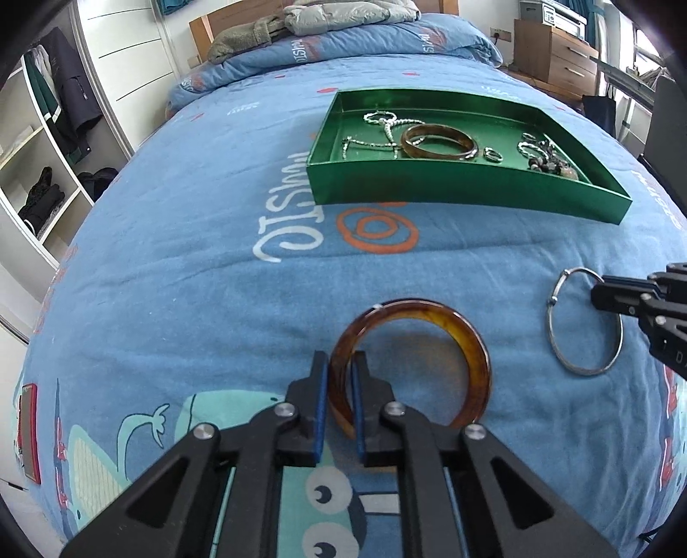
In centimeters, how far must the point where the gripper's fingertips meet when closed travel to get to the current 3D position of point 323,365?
2.6

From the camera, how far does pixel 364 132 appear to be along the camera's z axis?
0.253m

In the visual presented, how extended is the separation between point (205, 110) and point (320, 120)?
0.518 metres

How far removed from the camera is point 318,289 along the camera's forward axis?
0.492 ft

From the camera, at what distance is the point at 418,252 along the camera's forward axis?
153 mm

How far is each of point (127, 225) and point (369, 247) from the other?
1.058 ft

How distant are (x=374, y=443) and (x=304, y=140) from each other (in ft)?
0.974

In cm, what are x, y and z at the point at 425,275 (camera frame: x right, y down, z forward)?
(4.9, -0.8, 14.5)

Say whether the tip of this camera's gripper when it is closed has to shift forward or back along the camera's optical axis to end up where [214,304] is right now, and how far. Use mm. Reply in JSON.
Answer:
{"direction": "forward", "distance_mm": 26}

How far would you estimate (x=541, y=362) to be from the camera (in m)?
0.106

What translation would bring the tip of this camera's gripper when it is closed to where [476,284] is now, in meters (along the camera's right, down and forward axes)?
(0.078, -0.037, 0.006)

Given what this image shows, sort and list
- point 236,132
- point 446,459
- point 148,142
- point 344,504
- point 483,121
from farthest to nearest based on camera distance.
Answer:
point 148,142 > point 236,132 > point 483,121 > point 344,504 > point 446,459

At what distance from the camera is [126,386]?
5.35 inches

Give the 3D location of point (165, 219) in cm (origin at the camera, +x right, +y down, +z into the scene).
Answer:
(-18.9, -7.6, 23.3)

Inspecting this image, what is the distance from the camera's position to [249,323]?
0.478 feet

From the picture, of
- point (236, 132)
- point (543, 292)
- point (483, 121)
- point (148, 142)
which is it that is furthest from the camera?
point (148, 142)

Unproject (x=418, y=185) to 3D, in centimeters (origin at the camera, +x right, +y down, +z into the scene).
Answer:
(5.4, -7.1, 16.5)

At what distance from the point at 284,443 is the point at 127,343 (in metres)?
0.175

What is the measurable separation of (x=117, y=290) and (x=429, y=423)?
275 mm

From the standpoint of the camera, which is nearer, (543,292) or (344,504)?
(344,504)

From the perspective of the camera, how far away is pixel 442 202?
6.82 inches

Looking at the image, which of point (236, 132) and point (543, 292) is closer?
point (543, 292)

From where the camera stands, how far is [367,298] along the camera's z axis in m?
0.143

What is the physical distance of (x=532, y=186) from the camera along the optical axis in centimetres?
14.4

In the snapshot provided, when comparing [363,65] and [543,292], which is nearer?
[543,292]

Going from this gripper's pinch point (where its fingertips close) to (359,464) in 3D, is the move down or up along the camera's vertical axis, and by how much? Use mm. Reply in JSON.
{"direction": "down", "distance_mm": 45}

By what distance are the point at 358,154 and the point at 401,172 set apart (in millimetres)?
84
